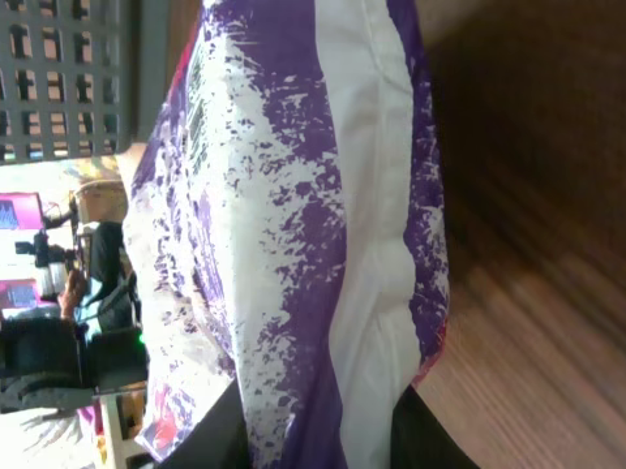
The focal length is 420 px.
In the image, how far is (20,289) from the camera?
236.0cm

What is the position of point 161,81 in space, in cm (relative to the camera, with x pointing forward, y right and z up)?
(41.9, -15.1, 15.2)

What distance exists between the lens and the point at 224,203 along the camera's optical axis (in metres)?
0.074

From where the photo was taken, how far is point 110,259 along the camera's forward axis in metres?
1.731

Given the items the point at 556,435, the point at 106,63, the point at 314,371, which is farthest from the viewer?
the point at 106,63

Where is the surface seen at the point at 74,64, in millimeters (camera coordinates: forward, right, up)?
(373, -211, 151)

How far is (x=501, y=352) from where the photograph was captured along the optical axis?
119 millimetres

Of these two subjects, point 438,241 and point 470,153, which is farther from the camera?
point 470,153

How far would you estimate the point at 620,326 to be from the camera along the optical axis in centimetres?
9.3

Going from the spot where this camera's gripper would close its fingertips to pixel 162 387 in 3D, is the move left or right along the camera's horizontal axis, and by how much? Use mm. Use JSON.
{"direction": "left", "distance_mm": 51}

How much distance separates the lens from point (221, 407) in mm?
73

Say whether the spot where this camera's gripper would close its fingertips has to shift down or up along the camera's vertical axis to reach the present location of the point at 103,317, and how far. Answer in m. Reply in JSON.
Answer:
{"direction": "down", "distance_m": 0.058}

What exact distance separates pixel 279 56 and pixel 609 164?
0.075 metres

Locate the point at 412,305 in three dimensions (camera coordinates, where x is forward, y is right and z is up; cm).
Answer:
(8.2, 1.9, -1.4)

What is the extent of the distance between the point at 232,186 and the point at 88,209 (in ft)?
7.604

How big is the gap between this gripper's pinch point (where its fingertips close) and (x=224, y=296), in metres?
0.034

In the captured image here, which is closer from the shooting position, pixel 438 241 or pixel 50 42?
pixel 438 241

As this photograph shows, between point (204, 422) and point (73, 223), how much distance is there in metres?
2.343

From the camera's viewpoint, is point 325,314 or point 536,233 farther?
point 536,233

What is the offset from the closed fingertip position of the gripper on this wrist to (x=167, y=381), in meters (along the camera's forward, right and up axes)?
(0.044, -0.048, -0.014)

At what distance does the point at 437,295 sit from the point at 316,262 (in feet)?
0.090

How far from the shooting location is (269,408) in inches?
2.82

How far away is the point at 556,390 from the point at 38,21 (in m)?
0.427

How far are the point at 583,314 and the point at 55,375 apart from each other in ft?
1.432

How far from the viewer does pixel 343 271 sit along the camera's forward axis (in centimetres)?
7.6

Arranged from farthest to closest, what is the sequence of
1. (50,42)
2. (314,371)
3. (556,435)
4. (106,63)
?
(106,63) > (50,42) > (556,435) > (314,371)

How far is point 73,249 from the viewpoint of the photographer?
200.6 cm
